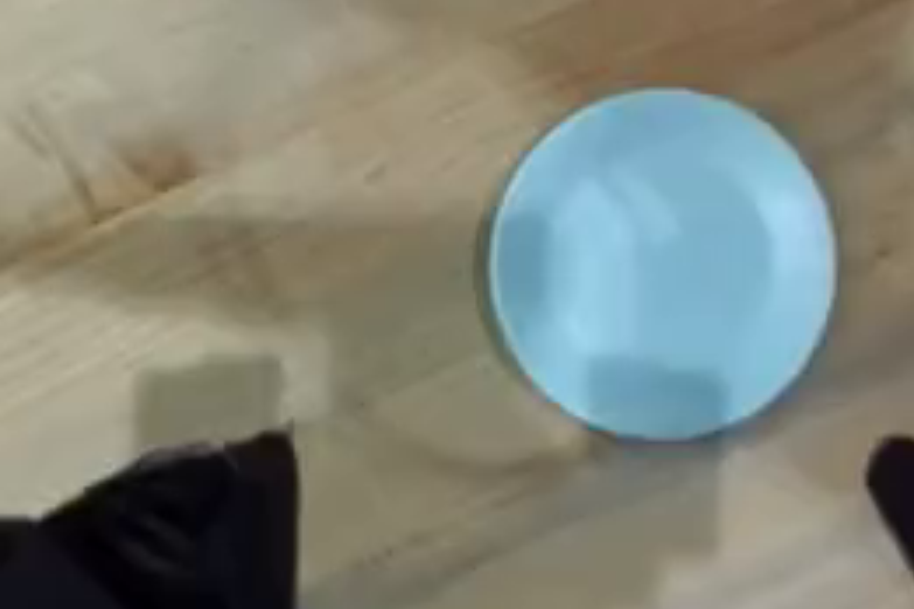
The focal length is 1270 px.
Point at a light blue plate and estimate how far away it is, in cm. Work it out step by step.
Location: (663, 239)
Edge pixels: (488, 266), (835, 266)
Span in pixels = 835 - 488 = 347 px
Real span ≈ 11.5 cm
Depth = focal length · real span / span in pixels = 1270 · 11.5 / 347 = 42.1 cm
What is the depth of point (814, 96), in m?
0.429
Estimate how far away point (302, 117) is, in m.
0.420
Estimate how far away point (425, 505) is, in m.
0.425
